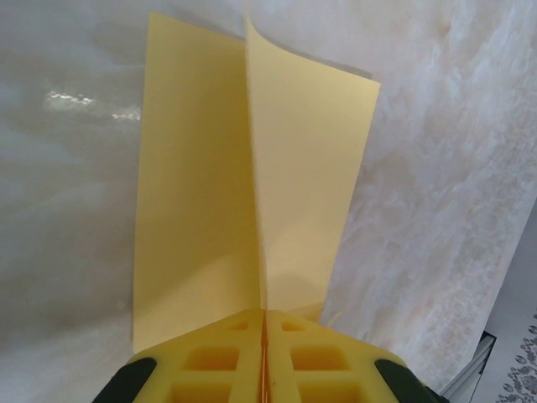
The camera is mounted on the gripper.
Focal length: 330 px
Give the two-axis move, ignoring depth, that centers the gripper on the paper at 224,248. In cm, please.
1.4 cm to the left, 0.9 cm up
What's the camera's distance to the paper at 224,248 (cm)?
11.3 cm
